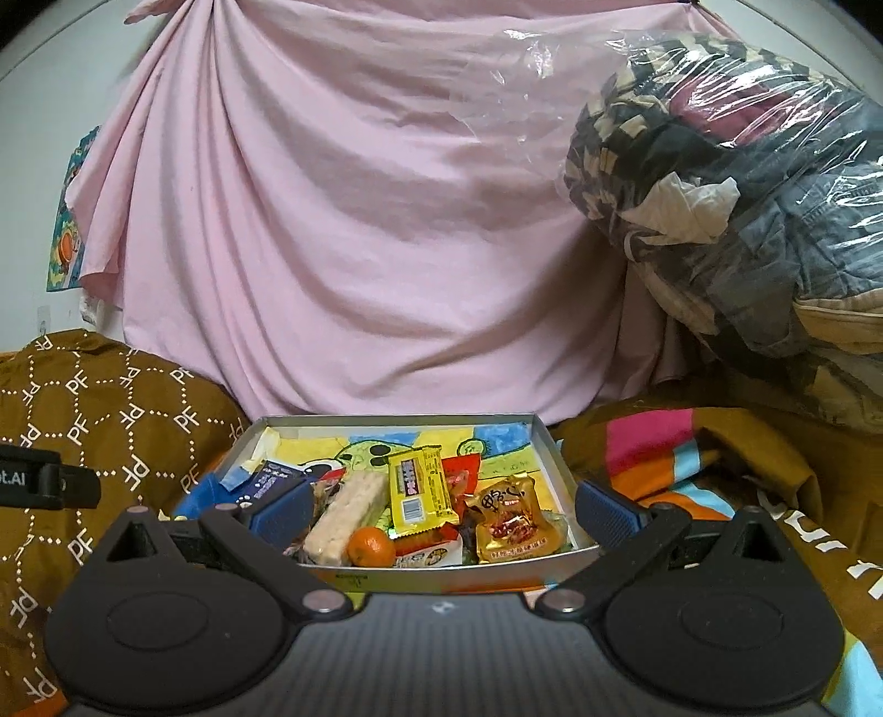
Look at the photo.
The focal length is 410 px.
Since the shallow grey box at pixel x=549, y=467 won't move, the pale rice bar at pixel x=344, y=510 must go to the right in the image to meet it.
The gold-red packet, compared to the pale rice bar at pixel x=344, y=510, appears on the right side in the image.
